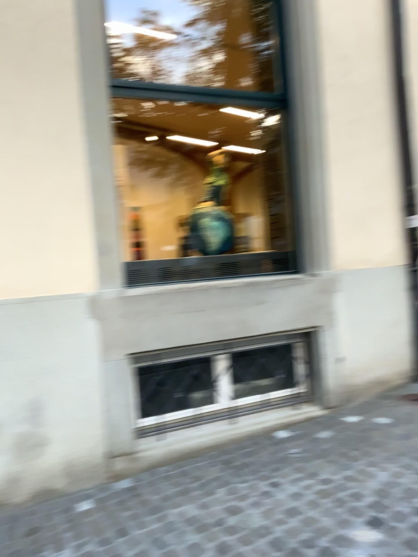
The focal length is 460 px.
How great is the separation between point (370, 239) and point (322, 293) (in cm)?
62

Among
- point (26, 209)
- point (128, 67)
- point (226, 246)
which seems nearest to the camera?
point (26, 209)

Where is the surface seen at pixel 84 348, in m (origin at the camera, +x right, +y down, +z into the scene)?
(-0.74, 0.46, 2.81)

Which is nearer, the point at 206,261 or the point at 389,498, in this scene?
the point at 389,498

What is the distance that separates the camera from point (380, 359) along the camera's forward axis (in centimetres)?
362

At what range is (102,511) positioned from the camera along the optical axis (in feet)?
8.32

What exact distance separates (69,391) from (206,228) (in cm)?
150

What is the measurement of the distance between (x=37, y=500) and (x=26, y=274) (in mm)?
1310

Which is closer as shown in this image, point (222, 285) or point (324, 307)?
point (222, 285)

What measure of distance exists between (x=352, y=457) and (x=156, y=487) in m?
1.17

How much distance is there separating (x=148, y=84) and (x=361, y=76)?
167 centimetres

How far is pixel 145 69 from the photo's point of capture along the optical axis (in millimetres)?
3086

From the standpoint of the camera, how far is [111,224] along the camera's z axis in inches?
114

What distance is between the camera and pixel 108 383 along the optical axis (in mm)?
2857

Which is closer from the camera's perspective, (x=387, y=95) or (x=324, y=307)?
(x=324, y=307)

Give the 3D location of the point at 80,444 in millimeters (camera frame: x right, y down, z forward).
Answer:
(-765, 1030, 2791)

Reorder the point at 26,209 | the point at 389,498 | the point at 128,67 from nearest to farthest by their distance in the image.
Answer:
the point at 389,498 → the point at 26,209 → the point at 128,67

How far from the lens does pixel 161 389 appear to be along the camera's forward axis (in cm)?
303

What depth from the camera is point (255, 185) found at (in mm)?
3721

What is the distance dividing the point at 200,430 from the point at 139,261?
3.98ft

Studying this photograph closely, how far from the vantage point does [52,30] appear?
2.76 meters

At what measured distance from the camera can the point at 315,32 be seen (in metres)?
3.43

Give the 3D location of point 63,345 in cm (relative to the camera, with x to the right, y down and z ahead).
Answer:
(-86, 44, 276)
